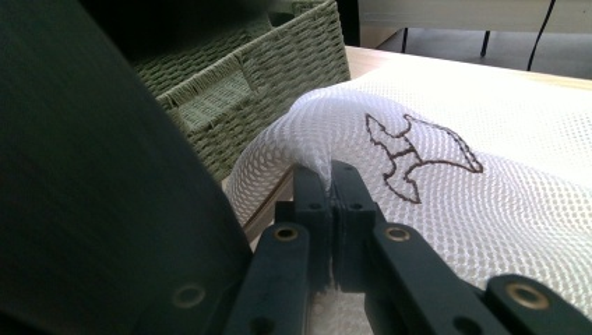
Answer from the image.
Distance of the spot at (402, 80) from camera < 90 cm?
Yes

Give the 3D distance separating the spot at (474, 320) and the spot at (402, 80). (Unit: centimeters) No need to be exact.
Somewhere around 39 cm.

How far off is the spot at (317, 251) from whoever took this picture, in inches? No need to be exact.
It's roughly 3 in from the lens.

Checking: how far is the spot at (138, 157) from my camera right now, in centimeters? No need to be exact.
That's 6 cm.

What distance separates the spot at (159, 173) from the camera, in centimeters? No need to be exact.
Somewhere near 7 cm.

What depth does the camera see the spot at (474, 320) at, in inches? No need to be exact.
Approximately 2 in.

